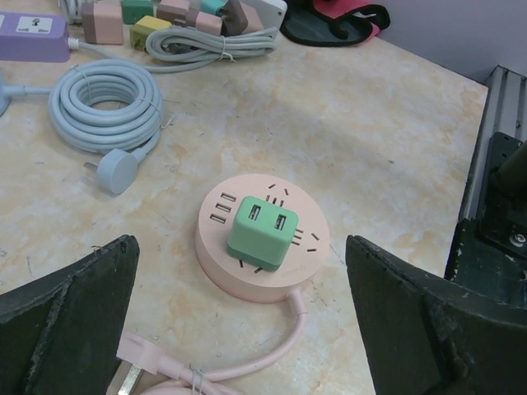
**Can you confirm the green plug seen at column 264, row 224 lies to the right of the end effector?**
Yes

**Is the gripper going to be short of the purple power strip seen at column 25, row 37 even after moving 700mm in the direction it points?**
No

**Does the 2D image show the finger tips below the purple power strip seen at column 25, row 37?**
Yes

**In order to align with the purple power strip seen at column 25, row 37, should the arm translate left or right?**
Left

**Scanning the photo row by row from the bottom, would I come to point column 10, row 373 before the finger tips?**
Yes

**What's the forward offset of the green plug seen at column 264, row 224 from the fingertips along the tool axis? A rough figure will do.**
2in

